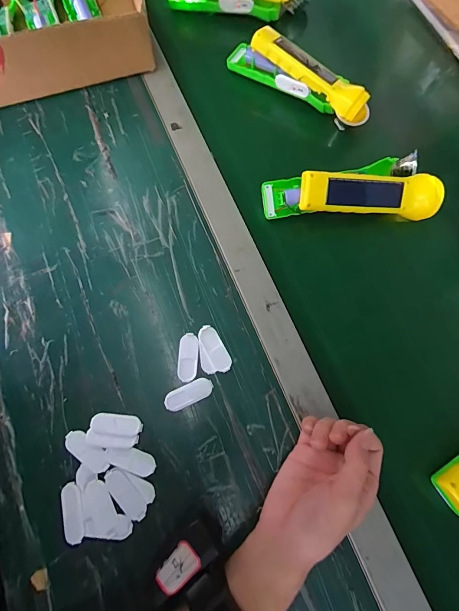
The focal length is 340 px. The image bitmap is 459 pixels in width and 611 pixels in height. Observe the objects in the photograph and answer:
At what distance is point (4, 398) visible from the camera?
1.142 feet

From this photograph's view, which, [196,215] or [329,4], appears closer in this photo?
[196,215]

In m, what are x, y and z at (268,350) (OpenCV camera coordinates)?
(0.041, 0.048, 0.361)

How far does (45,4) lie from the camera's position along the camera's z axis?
18.48 inches

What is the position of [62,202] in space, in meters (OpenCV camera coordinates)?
(-0.205, -0.127, 0.416)

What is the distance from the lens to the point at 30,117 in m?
0.450

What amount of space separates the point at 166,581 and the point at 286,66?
0.568m

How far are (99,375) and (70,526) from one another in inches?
5.41

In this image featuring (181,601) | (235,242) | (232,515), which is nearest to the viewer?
(181,601)

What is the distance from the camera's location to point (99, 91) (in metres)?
0.462

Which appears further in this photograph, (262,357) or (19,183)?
(19,183)

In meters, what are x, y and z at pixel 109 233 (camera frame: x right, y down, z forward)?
(-0.143, -0.086, 0.401)

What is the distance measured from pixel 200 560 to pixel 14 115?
1.833 ft

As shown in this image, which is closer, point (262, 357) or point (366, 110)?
point (262, 357)

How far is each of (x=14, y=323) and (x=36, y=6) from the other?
17.54 inches

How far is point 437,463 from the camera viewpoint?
0.342 meters

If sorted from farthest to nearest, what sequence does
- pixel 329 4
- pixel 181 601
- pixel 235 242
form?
pixel 329 4, pixel 235 242, pixel 181 601

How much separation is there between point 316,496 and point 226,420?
0.356ft

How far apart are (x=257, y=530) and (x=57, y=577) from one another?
0.614 ft

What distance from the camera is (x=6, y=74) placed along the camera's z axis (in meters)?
0.413

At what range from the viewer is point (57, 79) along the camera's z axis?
44.2cm

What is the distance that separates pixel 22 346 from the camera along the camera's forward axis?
1.195ft

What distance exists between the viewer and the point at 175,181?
41.8cm
